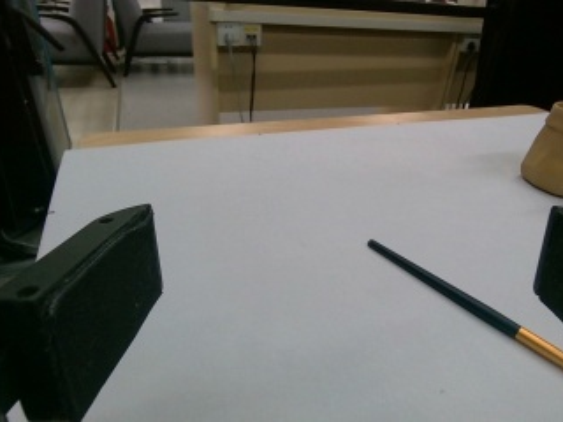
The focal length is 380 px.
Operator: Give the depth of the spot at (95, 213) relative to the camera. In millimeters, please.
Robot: ~293 millimeters
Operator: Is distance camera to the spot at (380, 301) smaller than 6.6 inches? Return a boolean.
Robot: False
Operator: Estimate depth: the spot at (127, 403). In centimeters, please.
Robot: ~16.6 centimeters
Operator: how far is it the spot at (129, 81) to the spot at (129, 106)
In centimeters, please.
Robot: ~71.4 centimeters
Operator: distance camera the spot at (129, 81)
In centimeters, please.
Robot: ~320.5 centimeters
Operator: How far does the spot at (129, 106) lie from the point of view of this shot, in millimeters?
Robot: ~2628 millimeters
